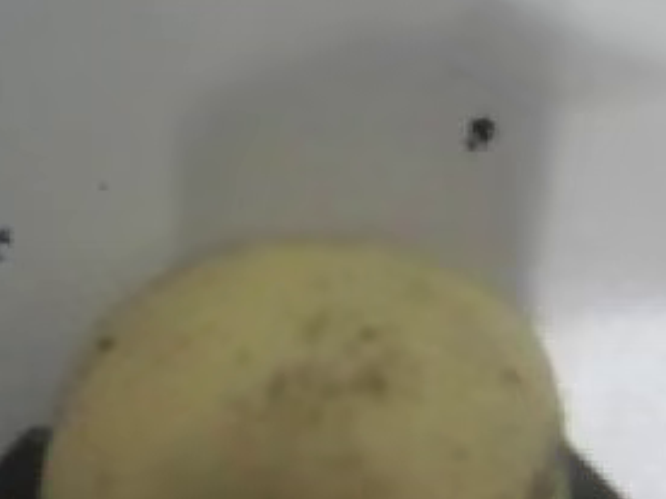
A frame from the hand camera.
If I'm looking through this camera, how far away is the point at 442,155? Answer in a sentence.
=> The point at 442,155 appears at a camera distance of 0.106 metres.
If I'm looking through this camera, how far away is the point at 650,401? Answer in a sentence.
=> The point at 650,401 appears at a camera distance of 0.116 metres.
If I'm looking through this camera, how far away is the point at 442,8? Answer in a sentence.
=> The point at 442,8 appears at a camera distance of 0.102 metres.
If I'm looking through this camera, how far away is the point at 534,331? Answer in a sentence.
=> The point at 534,331 appears at a camera distance of 0.112 metres.
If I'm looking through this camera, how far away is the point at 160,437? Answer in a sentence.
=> The point at 160,437 appears at a camera distance of 0.089 metres.
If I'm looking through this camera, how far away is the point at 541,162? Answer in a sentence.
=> The point at 541,162 appears at a camera distance of 0.107 metres.
